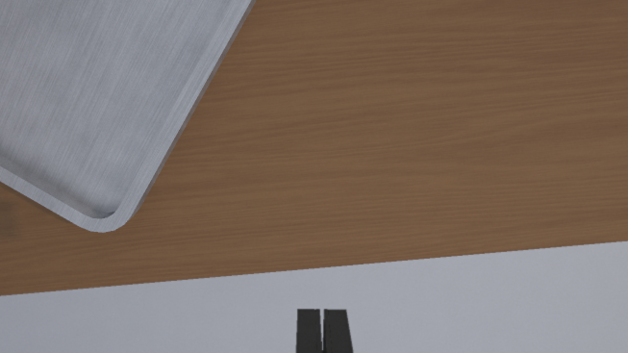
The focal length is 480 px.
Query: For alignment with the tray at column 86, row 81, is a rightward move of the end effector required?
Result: no
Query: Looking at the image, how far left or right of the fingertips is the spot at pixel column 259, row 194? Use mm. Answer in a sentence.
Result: The off-center distance of the spot at pixel column 259, row 194 from the gripper centerline is 32 mm left.
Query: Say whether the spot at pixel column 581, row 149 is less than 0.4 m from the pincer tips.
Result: yes
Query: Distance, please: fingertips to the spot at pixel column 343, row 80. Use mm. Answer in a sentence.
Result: From the end effector fingertips to the spot at pixel column 343, row 80 it is 151 mm.
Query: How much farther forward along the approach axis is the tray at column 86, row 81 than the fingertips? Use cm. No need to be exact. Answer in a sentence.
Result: In the pointing direction, the distance still to close between the jaws and the tray at column 86, row 81 is 13 cm.
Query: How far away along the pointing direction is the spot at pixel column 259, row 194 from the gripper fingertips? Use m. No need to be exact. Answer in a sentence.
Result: The forward distance from the fingertips along the approach axis to the spot at pixel column 259, row 194 is 0.13 m.
